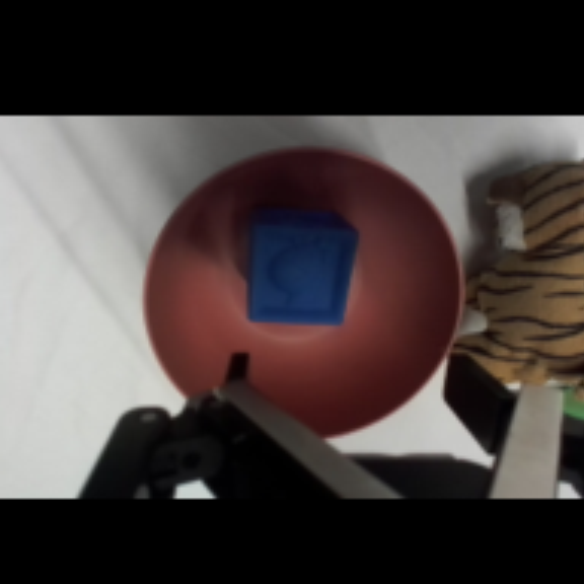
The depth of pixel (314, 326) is 269 millimeters.
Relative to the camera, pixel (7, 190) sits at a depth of 224 millimeters.
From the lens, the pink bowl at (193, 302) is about 233 millimeters away.
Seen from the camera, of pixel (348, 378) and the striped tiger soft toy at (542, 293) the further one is pixel (348, 378).
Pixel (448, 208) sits 246 millimeters from the camera.
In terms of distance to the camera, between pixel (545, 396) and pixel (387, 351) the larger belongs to pixel (387, 351).
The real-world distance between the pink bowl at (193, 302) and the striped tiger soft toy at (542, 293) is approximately 199 millimeters.
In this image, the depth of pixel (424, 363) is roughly 222 millimeters.
